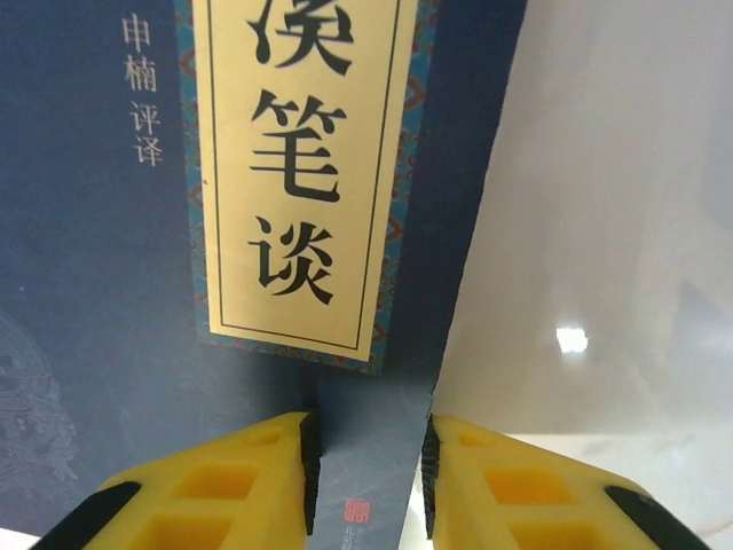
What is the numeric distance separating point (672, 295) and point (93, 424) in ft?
0.400

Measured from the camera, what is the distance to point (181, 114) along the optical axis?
6.9cm

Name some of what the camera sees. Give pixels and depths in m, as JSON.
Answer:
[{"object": "yellow title label", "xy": [309, 172], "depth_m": 0.070}]

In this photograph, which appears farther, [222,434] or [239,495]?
[222,434]

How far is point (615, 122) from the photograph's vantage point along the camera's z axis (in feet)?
0.216

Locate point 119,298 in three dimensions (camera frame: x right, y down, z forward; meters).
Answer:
(-0.047, 0.005, 0.087)

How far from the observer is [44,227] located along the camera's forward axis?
8.3cm

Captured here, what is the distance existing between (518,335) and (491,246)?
19 millimetres

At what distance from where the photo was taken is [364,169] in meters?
0.069

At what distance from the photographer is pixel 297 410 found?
9.1cm

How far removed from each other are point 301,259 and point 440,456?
0.136ft

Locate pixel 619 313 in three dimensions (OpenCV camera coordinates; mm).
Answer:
(45, 7, 79)

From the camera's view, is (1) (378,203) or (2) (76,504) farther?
(2) (76,504)

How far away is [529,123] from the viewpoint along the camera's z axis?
0.222 feet

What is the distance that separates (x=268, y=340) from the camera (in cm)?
8.5

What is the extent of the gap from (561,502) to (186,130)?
0.258ft

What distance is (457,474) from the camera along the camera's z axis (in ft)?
0.220
